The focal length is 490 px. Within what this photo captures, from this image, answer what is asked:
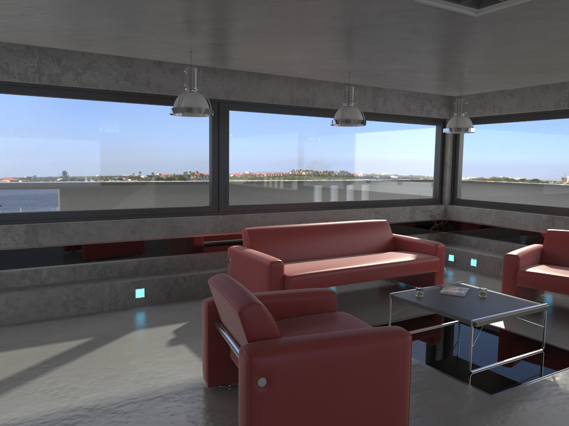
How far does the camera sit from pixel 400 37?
382 cm

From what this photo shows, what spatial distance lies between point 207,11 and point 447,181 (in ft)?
20.8

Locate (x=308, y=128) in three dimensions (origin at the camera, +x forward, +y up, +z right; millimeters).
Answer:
(7160, 1231, 343)

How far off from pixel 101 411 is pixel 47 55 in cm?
379

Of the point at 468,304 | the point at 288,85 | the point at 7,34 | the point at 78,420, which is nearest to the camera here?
the point at 78,420

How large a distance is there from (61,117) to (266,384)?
4.21 m

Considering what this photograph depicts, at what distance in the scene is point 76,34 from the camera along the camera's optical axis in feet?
12.7

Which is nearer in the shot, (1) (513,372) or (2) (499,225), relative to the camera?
(1) (513,372)

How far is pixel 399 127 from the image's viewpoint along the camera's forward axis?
808 centimetres

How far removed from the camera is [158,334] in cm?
472

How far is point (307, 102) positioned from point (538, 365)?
14.4ft

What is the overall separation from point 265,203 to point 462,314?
346 centimetres

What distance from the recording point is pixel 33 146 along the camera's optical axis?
5.36 meters

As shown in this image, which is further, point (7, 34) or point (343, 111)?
point (343, 111)

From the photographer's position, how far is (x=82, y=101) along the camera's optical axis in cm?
557

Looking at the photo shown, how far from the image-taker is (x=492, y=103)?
773cm

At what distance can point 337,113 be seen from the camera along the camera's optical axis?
5.32 metres

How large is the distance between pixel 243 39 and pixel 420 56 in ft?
5.48

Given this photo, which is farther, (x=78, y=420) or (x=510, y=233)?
(x=510, y=233)

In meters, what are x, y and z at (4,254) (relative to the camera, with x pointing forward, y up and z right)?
(5.17, -0.43, -2.94)

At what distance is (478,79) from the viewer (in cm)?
564

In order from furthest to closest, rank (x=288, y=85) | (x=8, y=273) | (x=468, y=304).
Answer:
(x=288, y=85), (x=8, y=273), (x=468, y=304)

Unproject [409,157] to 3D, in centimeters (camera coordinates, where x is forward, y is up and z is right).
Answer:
(826, 94, 210)
